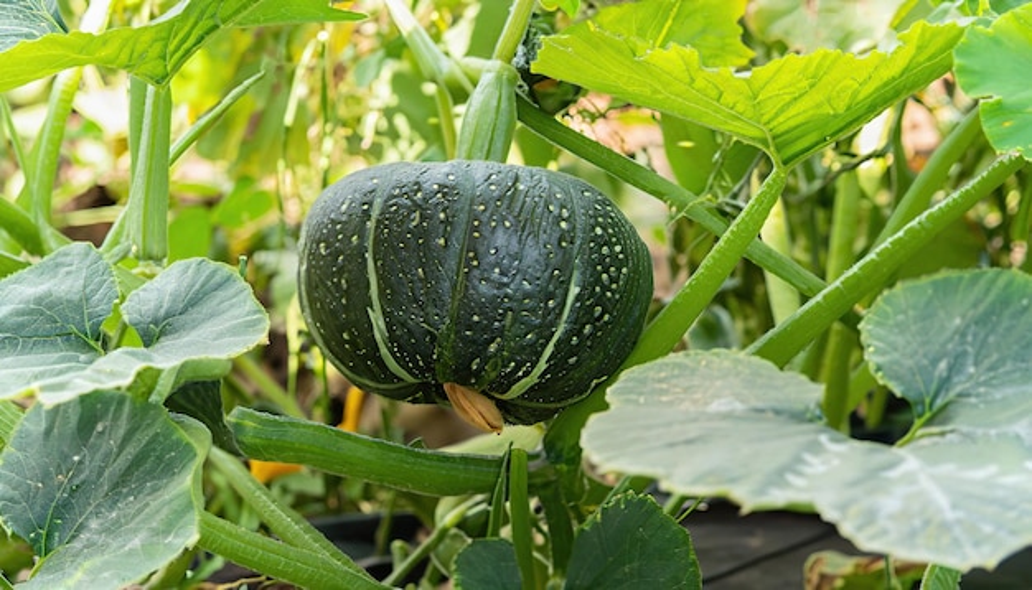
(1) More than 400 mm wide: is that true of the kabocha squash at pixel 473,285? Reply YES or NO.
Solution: NO
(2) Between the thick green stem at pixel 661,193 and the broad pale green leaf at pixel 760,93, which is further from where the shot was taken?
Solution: The thick green stem
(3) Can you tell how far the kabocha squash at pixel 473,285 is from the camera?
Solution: 797 mm
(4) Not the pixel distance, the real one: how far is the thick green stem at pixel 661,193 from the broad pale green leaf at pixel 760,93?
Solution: 180 mm
